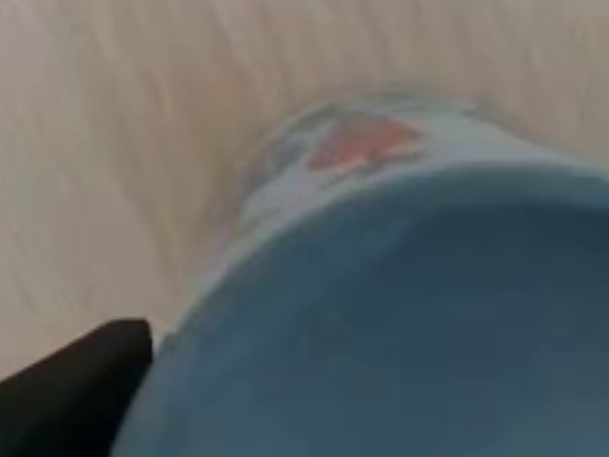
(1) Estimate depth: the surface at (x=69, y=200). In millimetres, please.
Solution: Somewhere near 160 millimetres.
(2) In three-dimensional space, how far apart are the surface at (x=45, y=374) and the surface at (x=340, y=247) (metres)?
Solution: Best guess: 0.030 metres.
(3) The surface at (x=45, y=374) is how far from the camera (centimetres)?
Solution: That's 9.3 centimetres.
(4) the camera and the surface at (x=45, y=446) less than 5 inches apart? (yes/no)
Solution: yes
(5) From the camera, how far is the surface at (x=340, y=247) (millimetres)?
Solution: That's 84 millimetres.
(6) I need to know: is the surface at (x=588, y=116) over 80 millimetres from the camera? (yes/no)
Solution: yes
